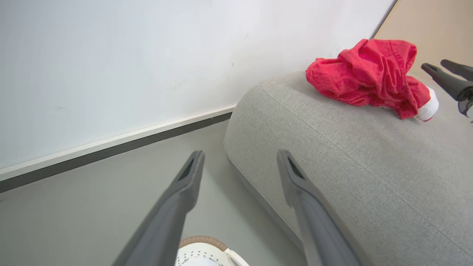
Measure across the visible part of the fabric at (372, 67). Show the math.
Physical span ≈ 13.2 cm
Opposite edges: (362, 105), (380, 40)
Span in pixels = √((380 − 362)² + (105 − 40)²) = 67 px
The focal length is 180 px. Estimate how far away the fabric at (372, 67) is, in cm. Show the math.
Depth = focal length × physical span / span in pixels = 180 × 13.2 / 67 = 35.5 cm
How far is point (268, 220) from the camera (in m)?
0.539
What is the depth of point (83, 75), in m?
0.380
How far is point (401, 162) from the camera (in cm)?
29.8
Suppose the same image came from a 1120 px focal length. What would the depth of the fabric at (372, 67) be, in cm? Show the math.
Depth = focal length × physical span / span in pixels = 1120 × 13.2 / 67 = 220.7 cm
